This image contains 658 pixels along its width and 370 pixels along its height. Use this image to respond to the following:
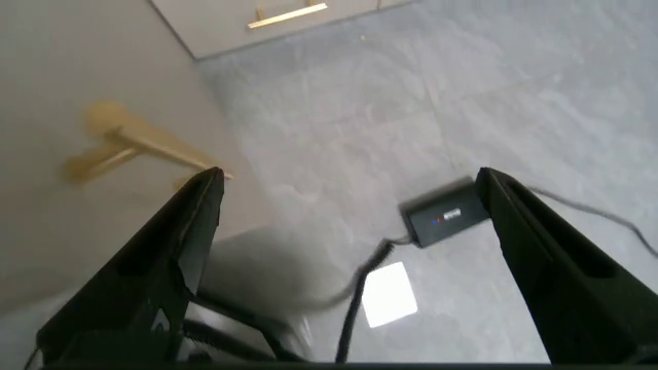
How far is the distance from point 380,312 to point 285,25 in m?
0.70

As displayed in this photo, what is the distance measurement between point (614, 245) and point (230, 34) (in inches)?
43.56

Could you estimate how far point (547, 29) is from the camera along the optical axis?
93.2 cm

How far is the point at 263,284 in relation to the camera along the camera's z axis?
2.770 ft

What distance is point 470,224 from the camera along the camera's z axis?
0.84 meters

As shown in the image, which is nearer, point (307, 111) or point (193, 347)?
point (193, 347)

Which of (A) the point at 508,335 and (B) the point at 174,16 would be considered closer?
(B) the point at 174,16

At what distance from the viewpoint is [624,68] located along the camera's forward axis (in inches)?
37.01

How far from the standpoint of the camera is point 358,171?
0.87m

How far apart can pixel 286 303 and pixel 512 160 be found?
703 mm

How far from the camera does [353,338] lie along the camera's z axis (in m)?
0.84

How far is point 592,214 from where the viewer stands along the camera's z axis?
0.92m

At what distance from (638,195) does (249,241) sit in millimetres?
1066

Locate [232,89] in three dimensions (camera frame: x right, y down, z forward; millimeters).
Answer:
(-239, -240, 858)

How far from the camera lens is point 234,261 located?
83.8 centimetres

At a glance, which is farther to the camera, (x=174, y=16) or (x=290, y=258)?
(x=290, y=258)

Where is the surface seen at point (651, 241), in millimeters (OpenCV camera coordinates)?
(897, 157, 925)
